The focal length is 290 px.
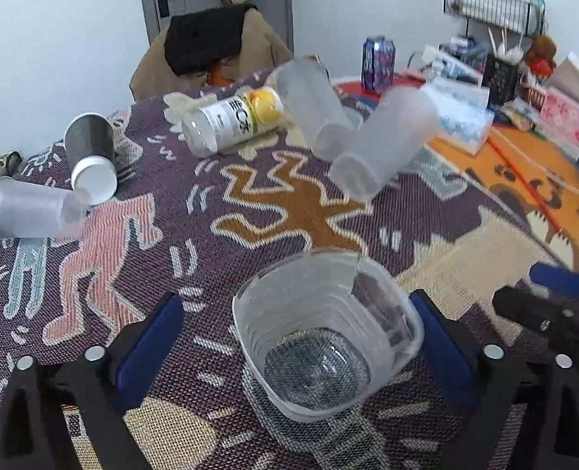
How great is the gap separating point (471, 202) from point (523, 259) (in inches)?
3.59

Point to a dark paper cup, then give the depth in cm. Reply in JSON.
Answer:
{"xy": [90, 158], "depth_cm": 27.2}

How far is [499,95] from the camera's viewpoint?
476mm

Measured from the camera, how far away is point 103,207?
30.2 centimetres

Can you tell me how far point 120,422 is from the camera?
0.047 metres

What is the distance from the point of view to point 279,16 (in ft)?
4.600

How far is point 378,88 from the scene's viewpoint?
48.8 cm

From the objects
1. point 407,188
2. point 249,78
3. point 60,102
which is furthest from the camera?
point 60,102

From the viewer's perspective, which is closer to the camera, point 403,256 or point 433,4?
point 403,256

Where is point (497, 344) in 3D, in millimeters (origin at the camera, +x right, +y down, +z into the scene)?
(167, 93, 174)

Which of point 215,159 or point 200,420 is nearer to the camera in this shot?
point 200,420

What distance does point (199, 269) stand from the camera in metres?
0.241

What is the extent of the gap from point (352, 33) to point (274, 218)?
1.278 m

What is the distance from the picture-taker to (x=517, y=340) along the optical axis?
171 mm

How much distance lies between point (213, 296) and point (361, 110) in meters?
0.379

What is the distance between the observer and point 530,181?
31.6 cm

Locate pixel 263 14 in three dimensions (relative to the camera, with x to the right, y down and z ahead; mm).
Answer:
(-165, -1326, 1345)

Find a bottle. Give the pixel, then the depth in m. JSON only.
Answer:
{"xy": [232, 121], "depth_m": 0.331}

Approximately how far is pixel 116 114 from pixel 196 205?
0.306 metres

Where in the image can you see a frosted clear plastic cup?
(326, 349)
